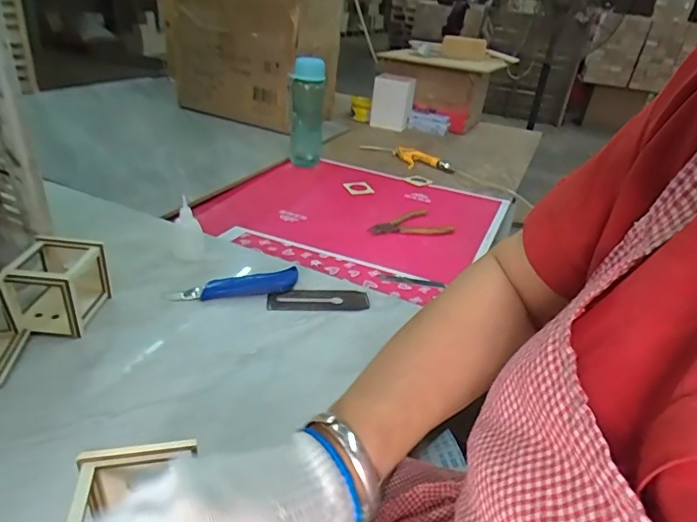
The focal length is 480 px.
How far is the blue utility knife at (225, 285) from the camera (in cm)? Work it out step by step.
Opposite edges: (167, 298), (298, 277)
Physical span parallel to the image plane ≈ 17.3 cm
Span in pixels = sqrt((298 - 167)^2 + (298 - 277)^2) = 133 px
Depth = focal length * physical span / span in pixels = 480 * 17.3 / 133 = 62.4 cm
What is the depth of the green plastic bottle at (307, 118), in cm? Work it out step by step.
Opposite edges: (307, 56), (307, 167)
Physical span parallel to the image plane ≈ 25.4 cm
Span in pixels = 167 - 56 = 111 px
Depth = focal length * physical span / span in pixels = 480 * 25.4 / 111 = 109.8 cm
